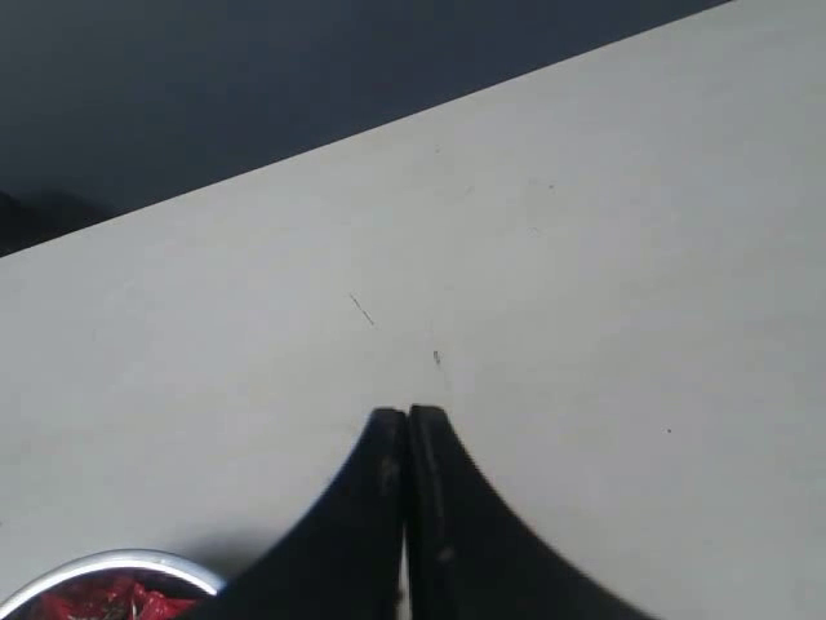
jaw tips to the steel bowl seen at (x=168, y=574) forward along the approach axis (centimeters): 12.7
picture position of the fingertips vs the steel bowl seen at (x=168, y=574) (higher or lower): higher
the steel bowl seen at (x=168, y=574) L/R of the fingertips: left
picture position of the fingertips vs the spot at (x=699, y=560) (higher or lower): higher
